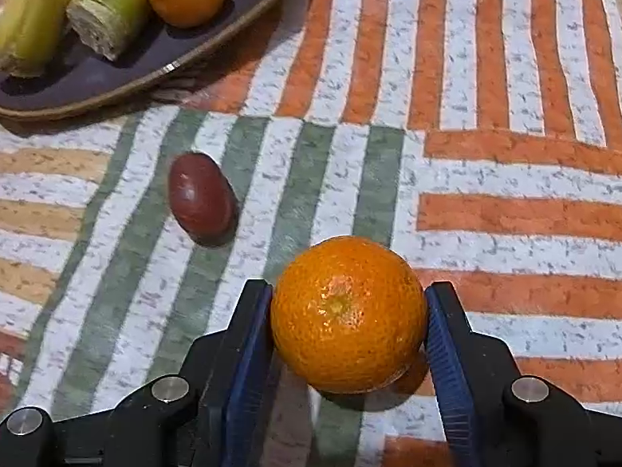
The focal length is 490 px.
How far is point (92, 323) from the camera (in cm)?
13.0
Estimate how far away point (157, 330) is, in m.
0.132
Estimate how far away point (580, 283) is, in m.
0.130
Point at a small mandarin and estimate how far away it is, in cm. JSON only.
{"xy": [347, 310], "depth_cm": 10.4}
